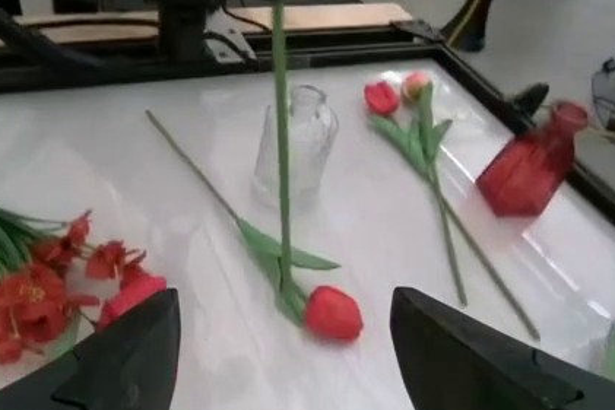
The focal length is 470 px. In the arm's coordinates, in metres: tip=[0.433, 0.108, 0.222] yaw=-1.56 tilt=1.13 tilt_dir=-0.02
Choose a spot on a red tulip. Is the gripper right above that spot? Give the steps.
Red tulip: pixel (332, 312)
Spot straight below the gripper: below the picture
Offset right in the picture ≈ 0.067 m
Offset up in the picture ≈ 0.132 m
Picture right, in the arm's axes = (cos(yaw), sin(yaw)) = (cos(-1.56), sin(-1.56)) = (0.011, -1.000)
Picture up, in the arm's axes = (-sin(yaw), cos(yaw)) = (1.000, 0.011)
Move = offset right × picture right + offset up × picture up = 0.067 × (0.011, -1.000) + 0.132 × (1.000, 0.011) = (0.133, -0.066) m
Goal = tip + move = (0.433, 0.108) + (0.133, -0.066) = (0.566, 0.042) m
Distance to move = √(0.133² + (-0.066)²) = 0.148 m
Lined up (within 0.02 m)? 0.148 ≥ 0.02, so no
